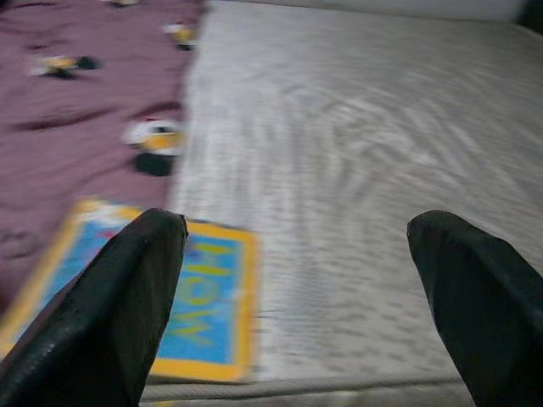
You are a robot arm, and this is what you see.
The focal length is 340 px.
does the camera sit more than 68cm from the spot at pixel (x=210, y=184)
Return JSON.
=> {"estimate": false}
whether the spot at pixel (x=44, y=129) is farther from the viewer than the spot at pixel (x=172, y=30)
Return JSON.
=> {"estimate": false}
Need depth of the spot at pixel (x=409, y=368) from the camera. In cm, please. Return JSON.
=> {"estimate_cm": 29.0}
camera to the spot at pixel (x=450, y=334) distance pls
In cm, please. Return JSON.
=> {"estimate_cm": 8.3}
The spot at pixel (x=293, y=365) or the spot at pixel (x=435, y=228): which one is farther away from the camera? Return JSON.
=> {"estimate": "spot at pixel (x=293, y=365)"}
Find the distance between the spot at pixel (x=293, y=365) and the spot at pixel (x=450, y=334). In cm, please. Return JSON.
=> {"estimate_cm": 22.8}
